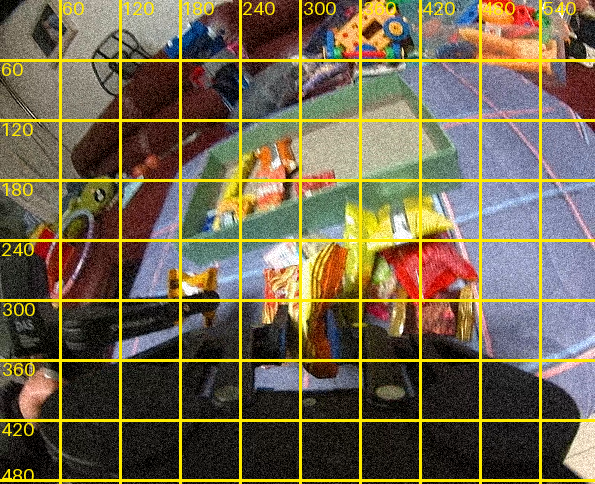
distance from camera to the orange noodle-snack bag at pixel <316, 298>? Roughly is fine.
13 cm
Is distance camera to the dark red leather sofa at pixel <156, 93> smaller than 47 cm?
No
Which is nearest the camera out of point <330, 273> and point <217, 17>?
Point <330, 273>
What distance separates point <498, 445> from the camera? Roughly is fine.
3 cm
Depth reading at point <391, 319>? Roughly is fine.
23 cm
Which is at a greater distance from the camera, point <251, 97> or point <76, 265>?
Point <76, 265>
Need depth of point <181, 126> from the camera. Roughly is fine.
112 cm
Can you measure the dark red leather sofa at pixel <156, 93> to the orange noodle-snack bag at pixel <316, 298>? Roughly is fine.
146 cm
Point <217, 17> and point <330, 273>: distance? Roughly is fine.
124 cm
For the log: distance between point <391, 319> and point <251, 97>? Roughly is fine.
64 cm
